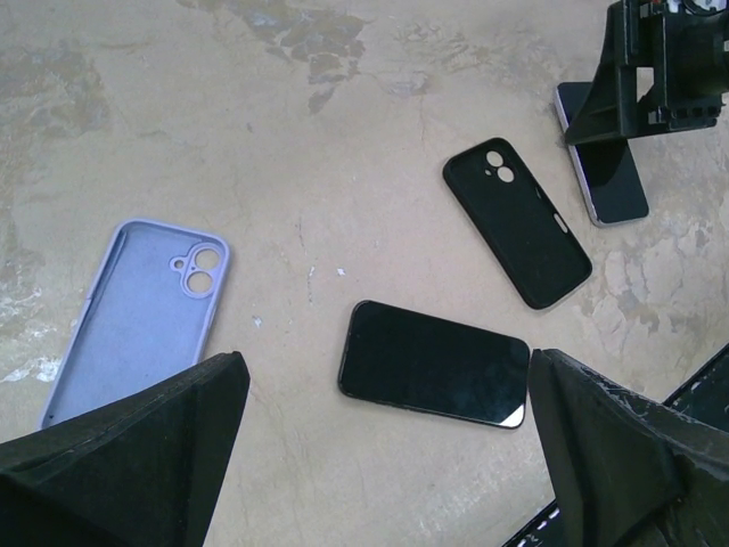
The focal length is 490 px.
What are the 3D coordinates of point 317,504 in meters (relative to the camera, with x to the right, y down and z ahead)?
(-0.030, 0.151, 0.322)

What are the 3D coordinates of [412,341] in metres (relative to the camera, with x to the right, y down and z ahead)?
(0.037, 0.050, 0.360)

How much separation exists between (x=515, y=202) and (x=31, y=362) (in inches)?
14.54

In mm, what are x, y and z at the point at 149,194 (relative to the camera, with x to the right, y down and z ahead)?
(-151, -56, 363)

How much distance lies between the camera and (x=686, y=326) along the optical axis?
425mm

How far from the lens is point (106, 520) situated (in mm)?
85

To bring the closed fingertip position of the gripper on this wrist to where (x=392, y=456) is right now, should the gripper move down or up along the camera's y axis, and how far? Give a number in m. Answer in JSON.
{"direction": "down", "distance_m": 0.101}

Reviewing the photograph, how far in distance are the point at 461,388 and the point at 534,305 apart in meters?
0.097

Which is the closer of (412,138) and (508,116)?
(412,138)

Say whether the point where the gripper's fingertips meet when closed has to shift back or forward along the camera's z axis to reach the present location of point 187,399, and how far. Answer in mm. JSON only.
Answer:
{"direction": "back", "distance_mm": 34}

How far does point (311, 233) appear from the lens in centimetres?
37.9

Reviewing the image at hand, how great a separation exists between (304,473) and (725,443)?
0.292 meters

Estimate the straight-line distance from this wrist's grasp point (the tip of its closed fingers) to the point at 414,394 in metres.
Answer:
0.212

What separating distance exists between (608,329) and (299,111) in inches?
12.70

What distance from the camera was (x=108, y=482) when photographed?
0.280 feet

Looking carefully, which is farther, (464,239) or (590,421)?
(464,239)

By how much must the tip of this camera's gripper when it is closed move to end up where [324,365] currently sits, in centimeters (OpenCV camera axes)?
(-3.5, 3.8, 20.2)

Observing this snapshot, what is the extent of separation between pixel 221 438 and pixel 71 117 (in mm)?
330

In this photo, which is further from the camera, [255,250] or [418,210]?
[418,210]

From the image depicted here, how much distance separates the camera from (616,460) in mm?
86

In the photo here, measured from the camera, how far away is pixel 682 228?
46.0 cm

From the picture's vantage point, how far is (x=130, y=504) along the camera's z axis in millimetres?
92

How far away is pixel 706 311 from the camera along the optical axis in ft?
1.430

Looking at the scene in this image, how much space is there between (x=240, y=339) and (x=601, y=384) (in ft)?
0.910

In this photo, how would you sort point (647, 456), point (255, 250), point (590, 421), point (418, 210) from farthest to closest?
point (418, 210) > point (255, 250) > point (590, 421) > point (647, 456)

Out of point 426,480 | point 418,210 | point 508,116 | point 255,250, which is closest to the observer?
point 426,480

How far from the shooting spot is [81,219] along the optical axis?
1.144 feet
